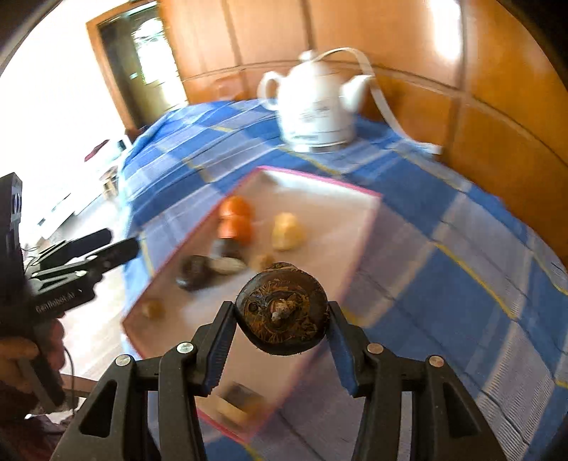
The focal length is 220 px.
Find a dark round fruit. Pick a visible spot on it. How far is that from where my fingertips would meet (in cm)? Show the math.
Where the fingertips would meet: at (281, 307), depth ≈ 12.9 cm
Dark round fruit: at (283, 312), depth ≈ 9.6 cm
Ahead = object depth − fingertip depth = 9.6 − 12.9 = -3.3 cm
Right of the fingertips ≈ 0.1 cm
Down from the fingertips ≈ -0.7 cm
Distance = √(ahead² + right² + down²) = √((-3.3)² + 0.1² + (-0.7)²) = 3.4 cm
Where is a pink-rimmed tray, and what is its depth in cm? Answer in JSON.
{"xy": [366, 227], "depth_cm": 22.1}
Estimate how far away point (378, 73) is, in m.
0.326
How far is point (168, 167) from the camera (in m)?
0.477
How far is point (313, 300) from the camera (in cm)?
10.2
